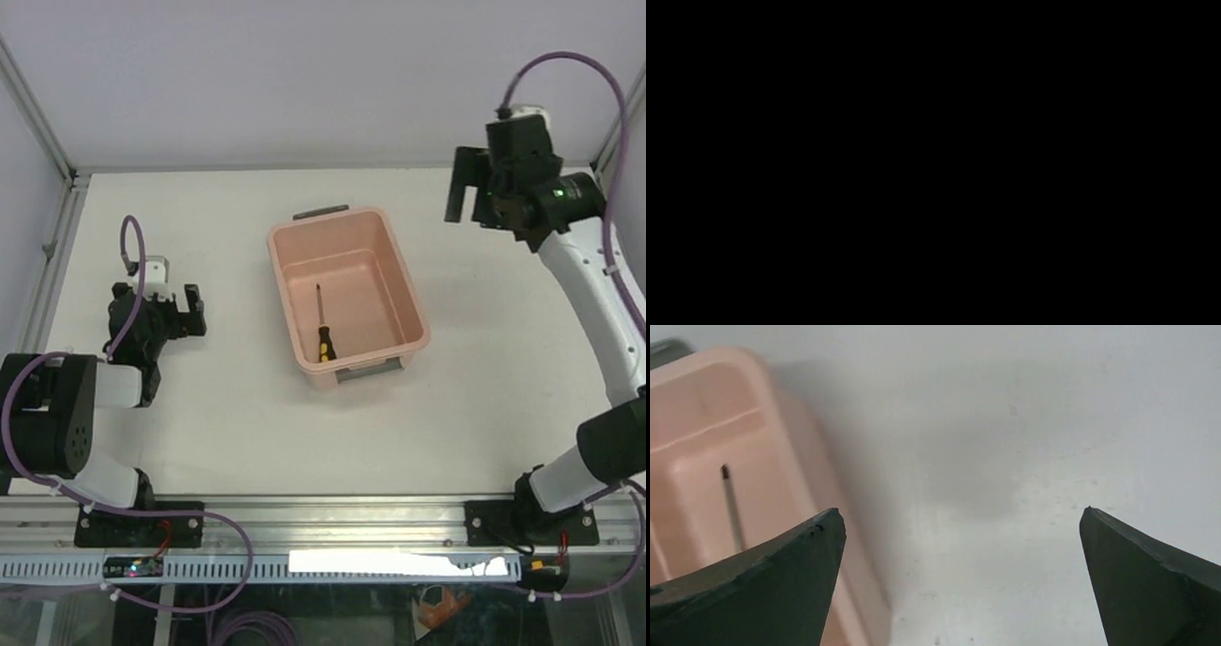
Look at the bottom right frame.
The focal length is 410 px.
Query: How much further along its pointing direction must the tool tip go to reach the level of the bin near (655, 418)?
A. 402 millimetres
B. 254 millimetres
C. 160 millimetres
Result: C
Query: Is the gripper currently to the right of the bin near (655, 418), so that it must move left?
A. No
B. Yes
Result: B
